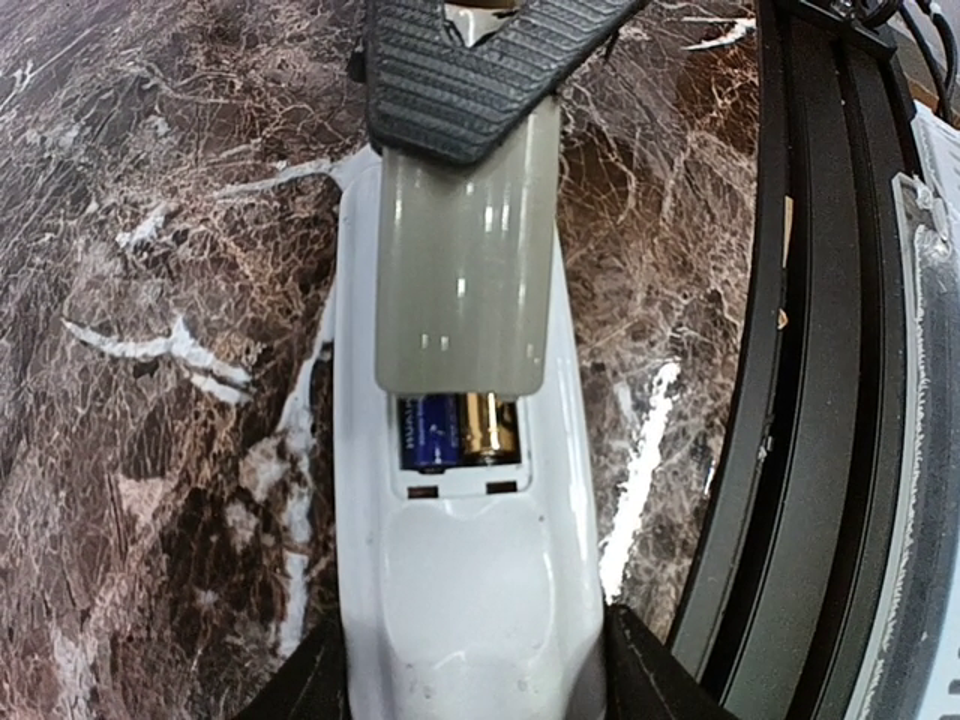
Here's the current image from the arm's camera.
If the arm picks up the black rail located at 795,375 and sets it down on the remote control located at 465,585, is its sideways motion in the image leftward?
A) yes
B) no
A
If this image were projected onto a thin translucent screen, which side of the black rail located at 795,375 would the remote control located at 465,585 seem to be on, left or right, to someone standing beside the projector?
A) right
B) left
B
